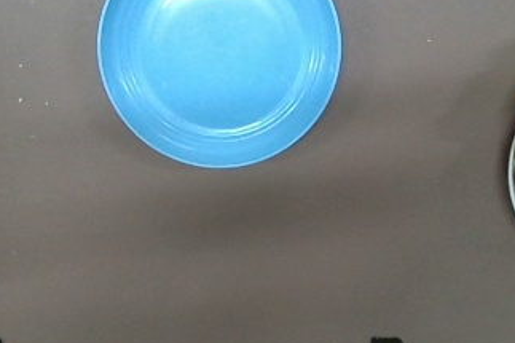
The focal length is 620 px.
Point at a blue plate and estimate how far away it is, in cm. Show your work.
Location: (220, 47)
Edge pixels: (98, 47), (342, 47)
Size in the image = 342 - 98 = 244 px
True size ≈ 19.9 cm
Distance from the camera = focal length · true size / size in the image = 620 · 19.9 / 244 = 50.6 cm
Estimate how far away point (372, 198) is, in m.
0.552
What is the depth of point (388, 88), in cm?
53.2
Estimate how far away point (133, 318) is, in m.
0.578
